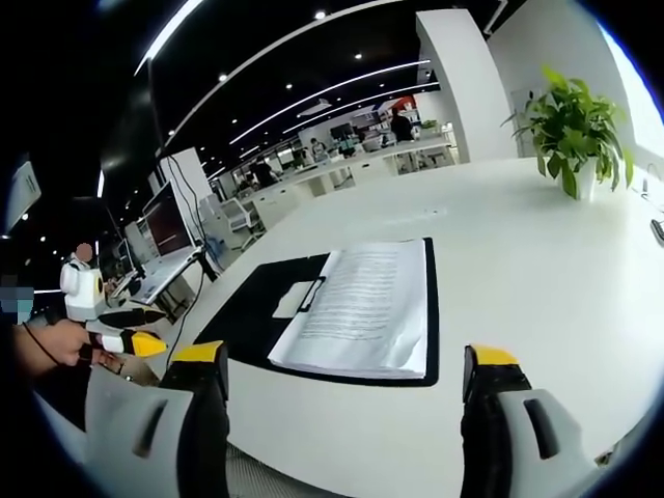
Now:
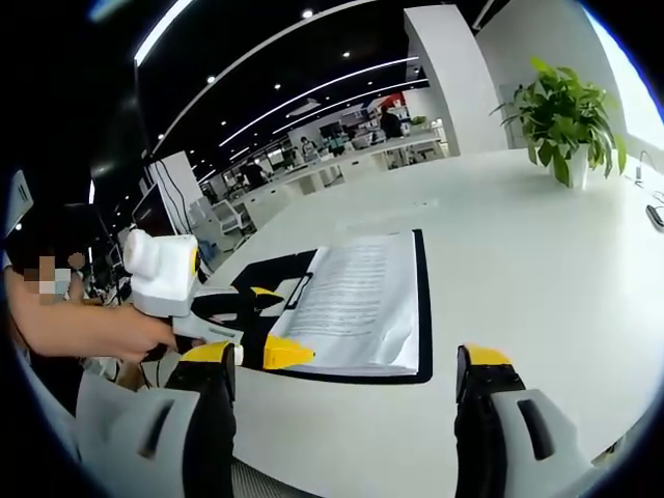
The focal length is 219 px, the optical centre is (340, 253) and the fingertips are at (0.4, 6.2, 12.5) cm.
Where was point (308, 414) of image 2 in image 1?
[318, 413]
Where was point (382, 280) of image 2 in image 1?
[393, 287]
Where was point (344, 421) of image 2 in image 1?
[355, 420]
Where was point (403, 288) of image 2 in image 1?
[413, 296]
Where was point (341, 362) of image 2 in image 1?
[353, 365]
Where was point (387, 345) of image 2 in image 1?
[397, 349]
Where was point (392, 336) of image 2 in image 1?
[402, 341]
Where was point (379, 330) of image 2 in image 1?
[390, 335]
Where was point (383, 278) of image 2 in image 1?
[394, 285]
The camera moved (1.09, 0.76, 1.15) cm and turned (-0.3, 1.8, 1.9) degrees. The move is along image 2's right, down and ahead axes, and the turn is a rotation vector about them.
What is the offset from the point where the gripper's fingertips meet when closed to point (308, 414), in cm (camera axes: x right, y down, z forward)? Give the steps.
In image 1: (318, 413)
Lens distortion: too large to triangulate
Depth by eye ~ 18.6 cm
Right of the camera ~ -3.4 cm
Down from the camera ~ 17.1 cm
From the fingertips = (right, down, depth) - fingertips = (-3.4, 17.1, 18.6) - (0.4, 6.2, 12.5) = (-3.8, 10.9, 6.1) cm
Between the fingers? no
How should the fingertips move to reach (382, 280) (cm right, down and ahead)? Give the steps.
In image 1: (393, 287)
Lens distortion: small
Without the rotation = (393, 287) rotated by (0.3, -1.8, -1.9) degrees = (387, 284)
Parallax in x = 387 - 382 = 5 px, too small to triangulate
Depth by eye ~ 32.6 cm
Right of the camera = (x - centre x) * depth / focal length = (382 - 340) * 32.6 / 219 = 6.3 cm
Down from the camera = (y - centre y) * depth / focal length = (280 - 253) * 32.6 / 219 = 4.0 cm
From the fingertips = (right, down, depth) - fingertips = (6.3, 4.0, 32.6) - (0.4, 6.2, 12.5) = (5.9, -2.2, 20.1) cm
Between the fingers? no
